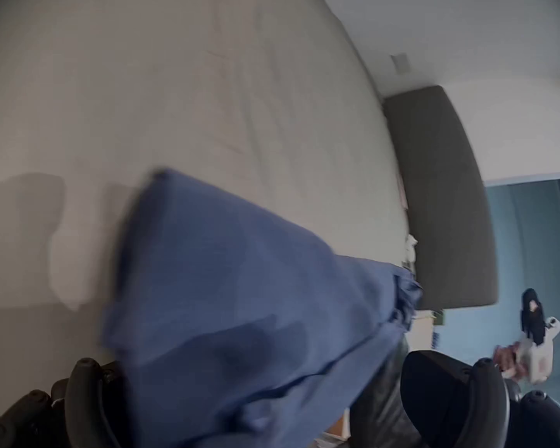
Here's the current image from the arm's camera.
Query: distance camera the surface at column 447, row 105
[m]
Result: 1.041 m
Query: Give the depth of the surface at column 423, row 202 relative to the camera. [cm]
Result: 106.5 cm
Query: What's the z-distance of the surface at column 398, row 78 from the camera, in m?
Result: 1.229 m
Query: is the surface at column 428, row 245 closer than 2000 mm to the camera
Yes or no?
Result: yes
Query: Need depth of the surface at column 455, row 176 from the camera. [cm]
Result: 96.4 cm
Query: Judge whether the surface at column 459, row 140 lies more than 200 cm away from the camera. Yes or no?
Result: no
